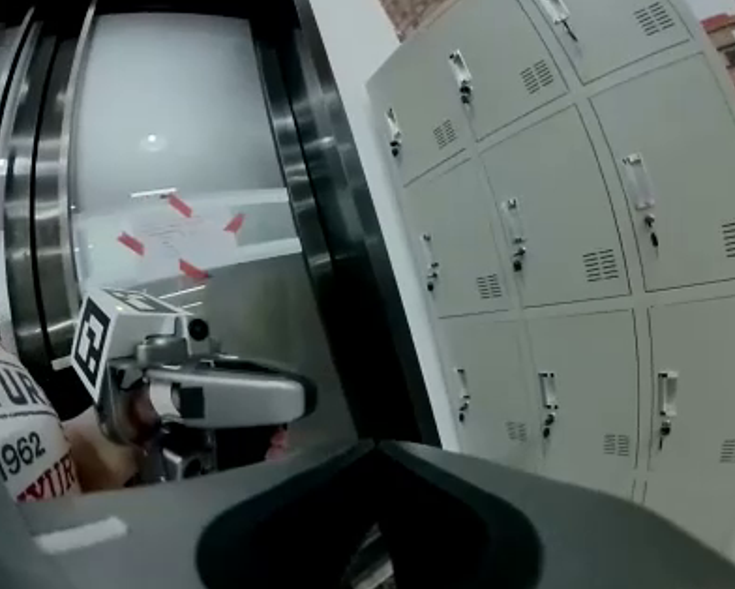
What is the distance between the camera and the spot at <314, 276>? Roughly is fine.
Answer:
Maybe 98 centimetres.
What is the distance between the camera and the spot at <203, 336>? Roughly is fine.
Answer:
Maybe 20 centimetres.
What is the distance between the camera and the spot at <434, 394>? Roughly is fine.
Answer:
Maybe 91 centimetres.
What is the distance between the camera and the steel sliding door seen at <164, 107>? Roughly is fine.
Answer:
Maybe 78 centimetres.
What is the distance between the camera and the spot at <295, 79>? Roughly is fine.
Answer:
Maybe 95 centimetres.
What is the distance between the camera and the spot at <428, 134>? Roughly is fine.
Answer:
Maybe 78 centimetres.
